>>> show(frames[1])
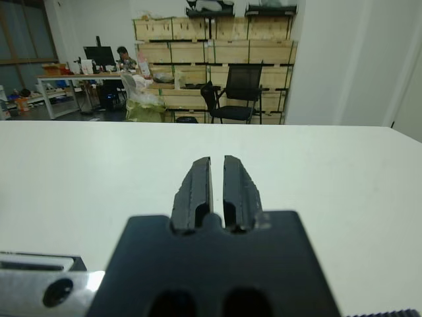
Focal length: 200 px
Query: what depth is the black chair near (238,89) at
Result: Somewhere near 8ft.
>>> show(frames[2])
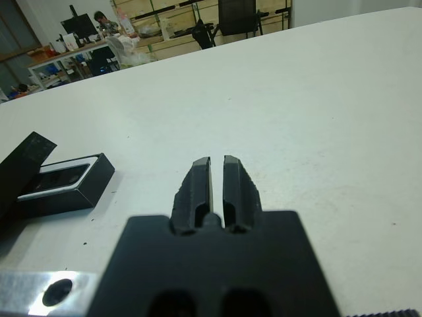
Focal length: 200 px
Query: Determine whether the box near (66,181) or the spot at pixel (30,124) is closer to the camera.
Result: The box near (66,181), I think.
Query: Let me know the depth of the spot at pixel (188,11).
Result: I'd estimate 9ft.
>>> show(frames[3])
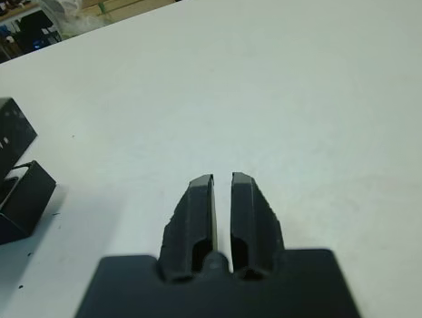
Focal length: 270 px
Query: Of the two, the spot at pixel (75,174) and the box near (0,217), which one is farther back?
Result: It would be the spot at pixel (75,174).
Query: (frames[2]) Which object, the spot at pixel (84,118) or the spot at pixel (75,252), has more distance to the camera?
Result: Probably the spot at pixel (84,118).
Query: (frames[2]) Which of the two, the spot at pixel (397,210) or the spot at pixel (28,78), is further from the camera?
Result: It would be the spot at pixel (28,78).
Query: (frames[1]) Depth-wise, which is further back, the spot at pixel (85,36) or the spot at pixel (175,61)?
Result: It's the spot at pixel (85,36).
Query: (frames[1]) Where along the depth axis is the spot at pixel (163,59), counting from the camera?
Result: About 10ft from the camera.
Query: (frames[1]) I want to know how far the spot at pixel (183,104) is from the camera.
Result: Approximately 9ft.
